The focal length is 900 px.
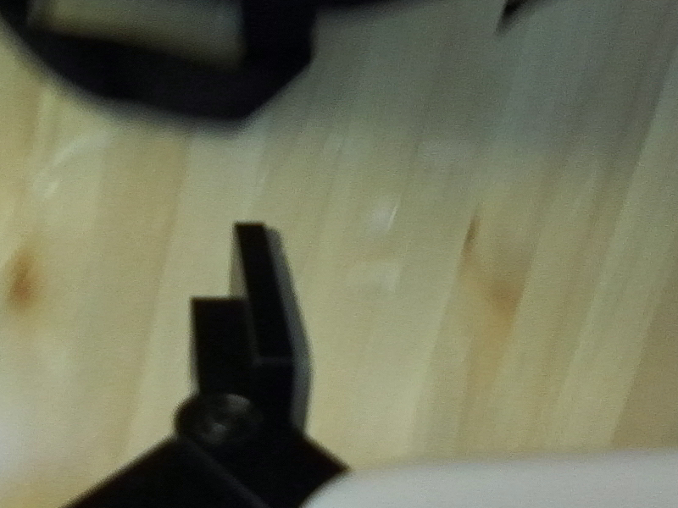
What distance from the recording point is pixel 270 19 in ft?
1.025

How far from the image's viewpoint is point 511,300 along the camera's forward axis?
36.8 cm

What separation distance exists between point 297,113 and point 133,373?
0.118 m

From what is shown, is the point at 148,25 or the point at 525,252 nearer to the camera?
the point at 148,25

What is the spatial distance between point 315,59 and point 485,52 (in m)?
0.062

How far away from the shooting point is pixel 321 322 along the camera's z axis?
353 mm

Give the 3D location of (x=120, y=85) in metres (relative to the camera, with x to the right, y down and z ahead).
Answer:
(-0.076, -0.059, 0.303)

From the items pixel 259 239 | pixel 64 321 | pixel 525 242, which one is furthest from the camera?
pixel 525 242

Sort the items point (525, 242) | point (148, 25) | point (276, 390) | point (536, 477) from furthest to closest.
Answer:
point (525, 242), point (148, 25), point (276, 390), point (536, 477)

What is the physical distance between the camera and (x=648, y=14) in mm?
348

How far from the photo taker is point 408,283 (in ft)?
1.168

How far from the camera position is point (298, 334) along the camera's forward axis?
0.386 ft

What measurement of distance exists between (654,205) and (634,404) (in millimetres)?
83

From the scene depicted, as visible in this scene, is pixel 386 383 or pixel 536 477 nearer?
pixel 536 477

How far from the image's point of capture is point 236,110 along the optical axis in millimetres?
320

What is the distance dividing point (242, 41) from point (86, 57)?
0.056 metres

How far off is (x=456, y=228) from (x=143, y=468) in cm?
26.2

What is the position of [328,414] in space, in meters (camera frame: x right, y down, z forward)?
(-0.005, 0.064, 0.364)

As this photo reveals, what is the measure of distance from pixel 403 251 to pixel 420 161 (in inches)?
1.39

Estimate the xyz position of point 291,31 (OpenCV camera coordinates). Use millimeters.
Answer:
(-17, -79, 317)

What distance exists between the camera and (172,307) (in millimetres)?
337

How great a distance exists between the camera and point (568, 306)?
37.3 cm

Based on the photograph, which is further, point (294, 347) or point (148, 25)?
point (148, 25)
